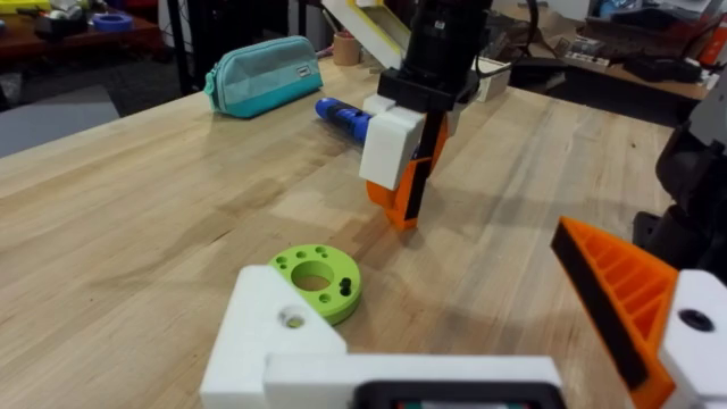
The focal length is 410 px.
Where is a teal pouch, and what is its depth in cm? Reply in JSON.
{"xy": [262, 73], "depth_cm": 64.0}
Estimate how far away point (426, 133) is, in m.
0.37
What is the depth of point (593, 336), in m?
0.36
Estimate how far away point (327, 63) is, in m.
0.91
